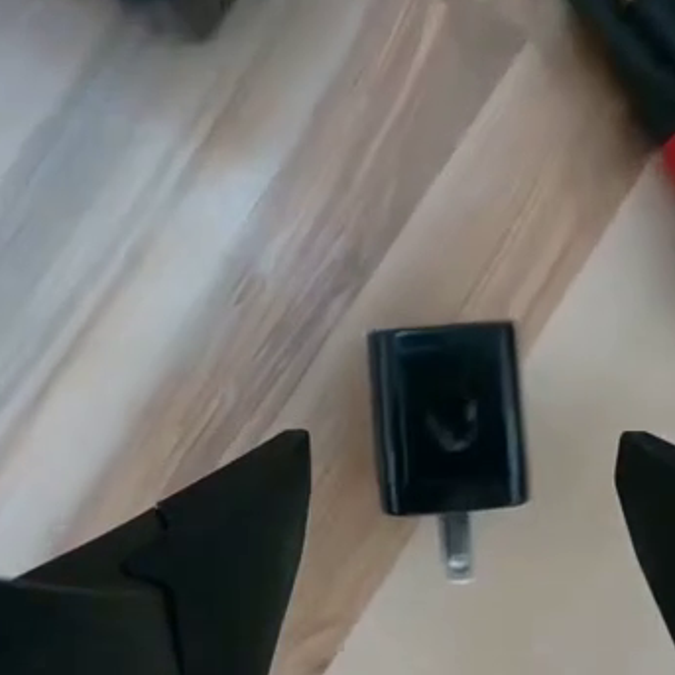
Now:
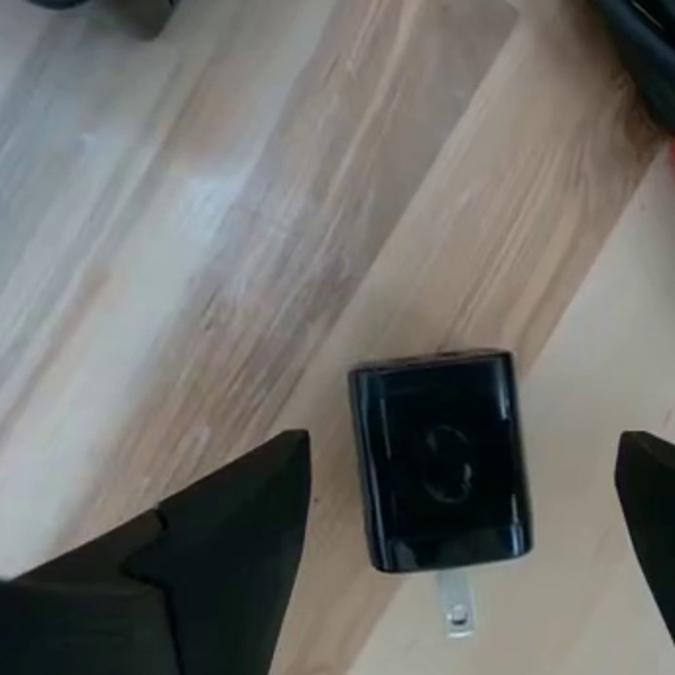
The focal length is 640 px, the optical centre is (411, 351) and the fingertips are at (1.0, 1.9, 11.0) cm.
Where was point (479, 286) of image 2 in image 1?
[486, 272]
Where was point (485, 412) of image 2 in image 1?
[490, 371]
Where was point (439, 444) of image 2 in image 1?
[448, 398]
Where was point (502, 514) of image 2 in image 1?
[503, 464]
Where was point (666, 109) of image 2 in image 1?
[655, 117]
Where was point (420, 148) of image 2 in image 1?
[435, 149]
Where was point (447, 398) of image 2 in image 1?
[457, 356]
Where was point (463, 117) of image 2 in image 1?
[474, 124]
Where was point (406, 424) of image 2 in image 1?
[418, 380]
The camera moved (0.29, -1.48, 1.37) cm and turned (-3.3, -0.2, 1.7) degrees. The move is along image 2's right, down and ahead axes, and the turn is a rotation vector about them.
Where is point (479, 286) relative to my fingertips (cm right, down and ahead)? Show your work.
In image 1: (486, 272)
Lens distortion: small
Without the rotation = (486, 272) rotated by (3.3, 0.2, -1.7) degrees = (486, 232)
Shift in y = 232 − 286 = -54 px
Pixels from centre = 232 − 351 = -119 px
Depth = (focal length × move down − pixels from centre × move ahead) ÷ shift = (640 × (-1.48) − (-119) × 1.37) ÷ (-54) = (-947.2 − (-163.03)) ÷ (-54) = -784.17 ÷ (-54) = 14.5 cm
Right of the camera = (x − centre x) × depth ÷ focal length = (479 − 411) × 14.5 ÷ 640 = 1.5 cm
Down from the camera = (y − centre y) × depth ÷ focal length = (286 − 351) × 14.5 ÷ 640 = -1.5 cm
Offset = (right, down, depth) − fingertips = (1.5, -1.5, 14.5) − (1.0, 1.9, 11.0) = (0.5, -3.4, 3.5) cm
Would closing now pinch that exact spot? no
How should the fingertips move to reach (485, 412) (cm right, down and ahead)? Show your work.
In image 1: (490, 371)
Lens distortion: small
Without the rotation = (490, 371) rotated by (3.3, 0.2, -1.7) degrees = (492, 332)
Shift in y = 332 − 412 = -80 px
Pixels from centre = 332 − 351 = -19 px
Depth = (focal length × move down − pixels from centre × move ahead) ÷ shift = (640 × (-1.48) − (-19) × 1.37) ÷ (-80) = (-947.2 − (-26.03)) ÷ (-80) = -921.17 ÷ (-80) = 11.5 cm
Right of the camera = (x − centre x) × depth ÷ focal length = (485 − 411) × 11.5 ÷ 640 = 1.3 cm
Down from the camera = (y − centre y) × depth ÷ focal length = (412 − 351) × 11.5 ÷ 640 = 1.1 cm
Offset = (right, down, depth) − fingertips = (1.3, 1.1, 11.5) − (1.0, 1.9, 11.0) = (0.3, -0.8, 0.5) cm
Would closing now pinch that exact spot? maybe
